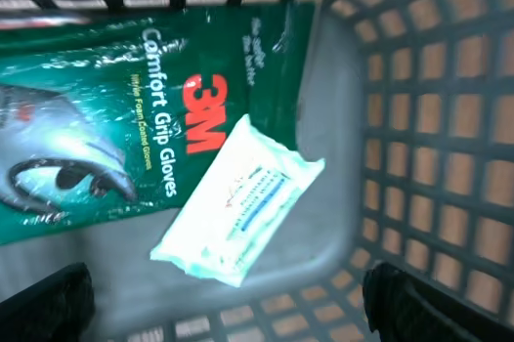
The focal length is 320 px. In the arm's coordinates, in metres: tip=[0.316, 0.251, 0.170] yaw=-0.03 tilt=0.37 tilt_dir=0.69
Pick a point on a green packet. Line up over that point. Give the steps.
Green packet: pixel (79, 115)
Where the gripper would land: (178, 174)
Offset right in the picture ≈ -0.057 m
Offset up in the picture ≈ 0.041 m
Picture right, in the arm's axes = (cos(yaw), sin(yaw)) = (cos(-0.03), sin(-0.03)) = (1.000, -0.030)
Picture up, in the arm's axes = (-sin(yaw), cos(yaw)) = (0.030, 1.000)
Move = offset right · picture right + offset up · picture up = -0.057 · (1.000, -0.030) + 0.041 · (0.030, 1.000) = (-0.056, 0.043) m
Target = tip + move = (0.316, 0.251) + (-0.056, 0.043) = (0.260, 0.294) m
Length of the move = √((-0.056)² + 0.043²) = 0.071 m
Lined up to begin with (within 0.02 m)? 0.071 ≥ 0.02, so no
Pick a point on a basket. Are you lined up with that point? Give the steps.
Basket: pixel (422, 97)
Where the gripper would land: (178, 174)
Offset right in the picture ≈ 0.151 m
Offset up in the picture ≈ 0.056 m
Picture right, in the arm's axes = (cos(yaw), sin(yaw)) = (cos(-0.03), sin(-0.03)) = (1.000, -0.030)
Picture up, in the arm's axes = (-sin(yaw), cos(yaw)) = (0.030, 1.000)
Move = offset right · picture right + offset up · picture up = 0.151 · (1.000, -0.030) + 0.056 · (0.030, 1.000) = (0.153, 0.051) m
Target = tip + move = (0.316, 0.251) + (0.153, 0.051) = (0.469, 0.302) m
Length of the move = √(0.153² + 0.051²) = 0.161 m
Lined up (within 0.02 m)? 0.161 ≥ 0.02, so no
